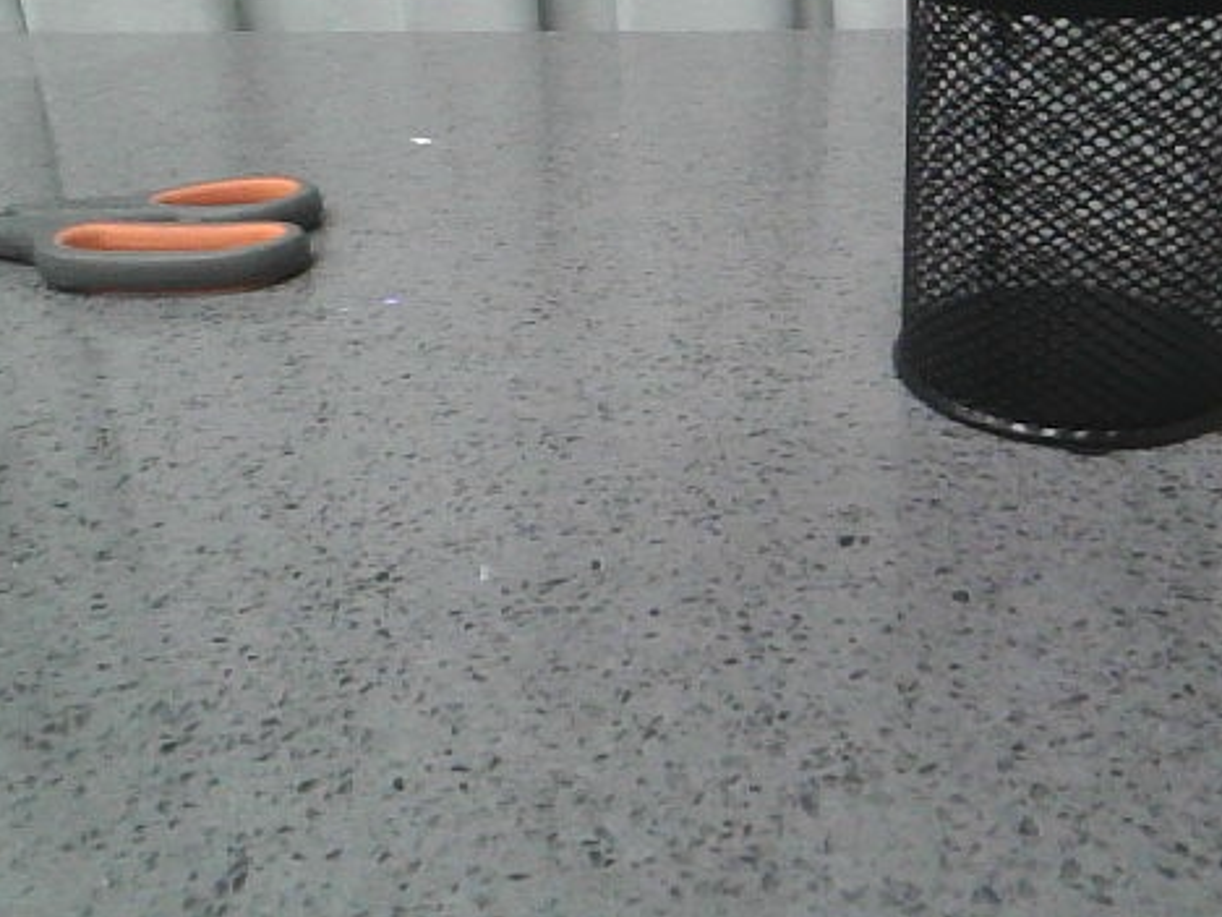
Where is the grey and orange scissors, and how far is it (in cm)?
(215, 233), 37.4 cm
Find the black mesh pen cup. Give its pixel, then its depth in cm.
(1092, 168), 24.9 cm
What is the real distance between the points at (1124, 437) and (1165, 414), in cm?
1.0
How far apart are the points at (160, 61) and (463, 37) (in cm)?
15.7
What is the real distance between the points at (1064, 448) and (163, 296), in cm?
24.2
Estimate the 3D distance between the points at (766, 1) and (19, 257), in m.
0.398
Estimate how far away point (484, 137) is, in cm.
68.7
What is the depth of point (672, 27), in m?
0.674
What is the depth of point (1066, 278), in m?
0.257
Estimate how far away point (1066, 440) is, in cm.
27.1
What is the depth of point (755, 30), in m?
0.676
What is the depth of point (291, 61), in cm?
71.5
